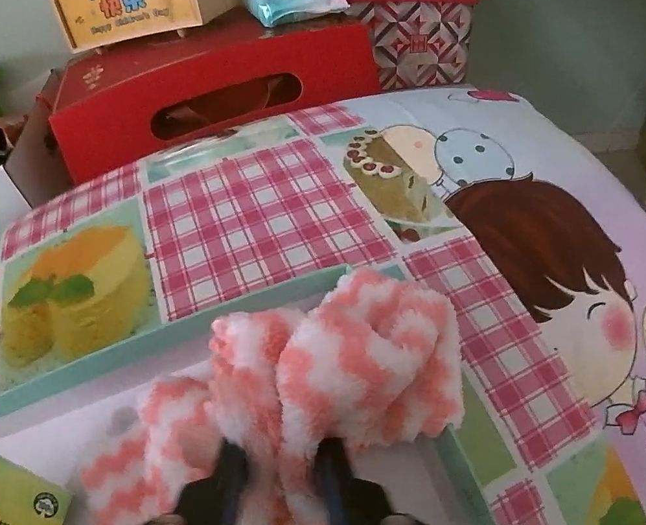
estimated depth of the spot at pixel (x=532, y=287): 19.1 cm
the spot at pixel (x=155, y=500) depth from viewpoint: 12.2 cm
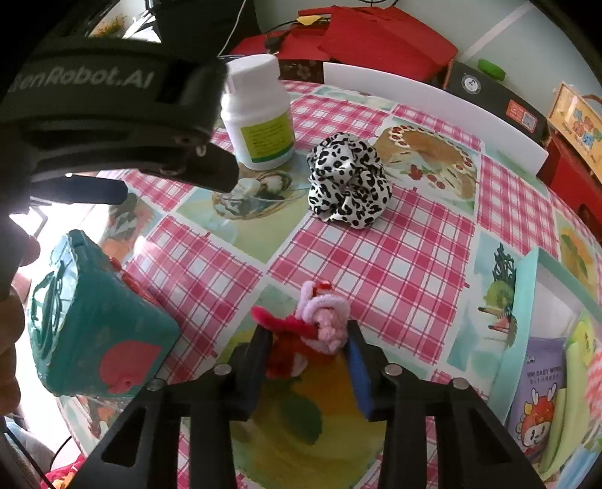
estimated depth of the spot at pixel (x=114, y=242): 17.4 cm
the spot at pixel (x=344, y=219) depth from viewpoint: 15.0 cm
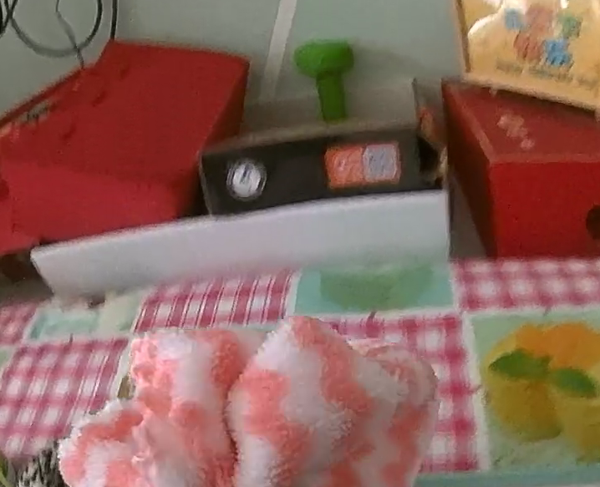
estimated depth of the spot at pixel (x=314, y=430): 10.0 cm
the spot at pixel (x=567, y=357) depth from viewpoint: 28.5 cm
